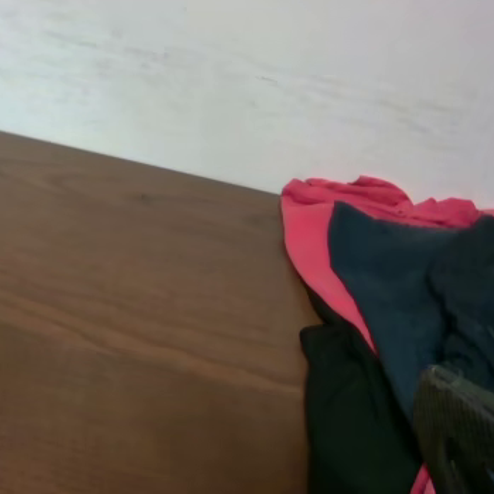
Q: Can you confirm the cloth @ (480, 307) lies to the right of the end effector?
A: yes
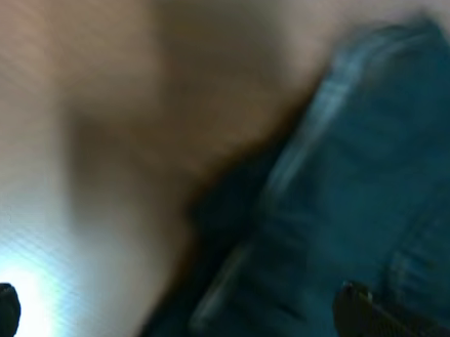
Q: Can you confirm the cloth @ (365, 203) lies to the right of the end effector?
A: yes
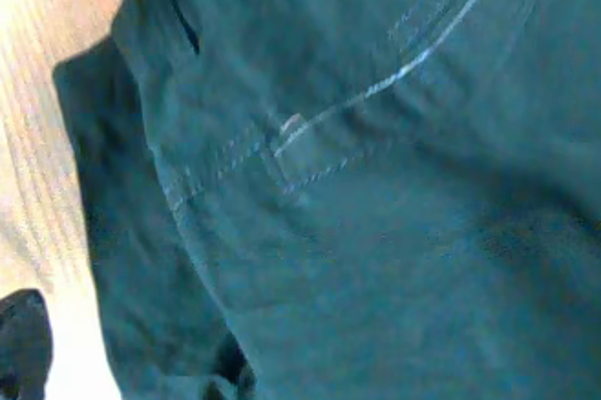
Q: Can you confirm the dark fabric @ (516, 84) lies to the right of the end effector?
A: yes
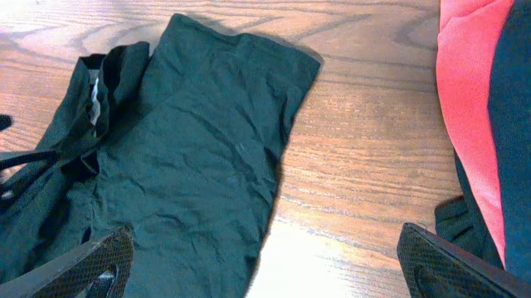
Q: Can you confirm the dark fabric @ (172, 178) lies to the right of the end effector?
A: no
